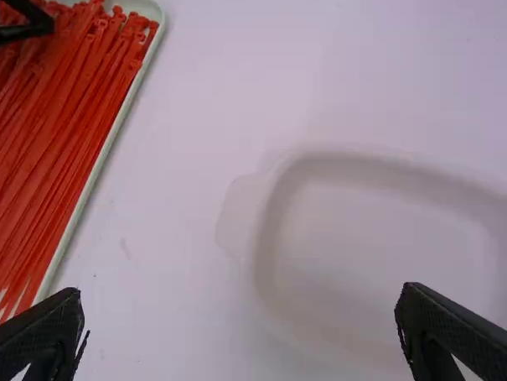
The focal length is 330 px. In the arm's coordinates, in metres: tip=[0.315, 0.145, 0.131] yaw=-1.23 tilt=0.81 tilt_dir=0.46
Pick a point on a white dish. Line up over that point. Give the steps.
White dish: at (328, 229)
Going straight down, the gripper lands at: (266, 303)
Offset right in the image ≈ 0.049 m
Offset up in the image ≈ 0.055 m
Image right, in the arm's axes = (cos(yaw), sin(yaw)) = (cos(-1.23), sin(-1.23)) = (0.334, -0.942)
Image up, in the arm's axes = (-sin(yaw), cos(yaw)) = (0.942, 0.334)
Move = offset right * image right + offset up * image up = 0.049 * (0.334, -0.942) + 0.055 * (0.942, 0.334) = (0.068, -0.028) m
New position = tip + move = (0.315, 0.145) + (0.068, -0.028) = (0.383, 0.117) m
Length of the move = sqrt(0.068^2 + (-0.028)^2) = 0.074 m
Lined up before moving (within 0.02 m)? 0.074 >= 0.02, so no
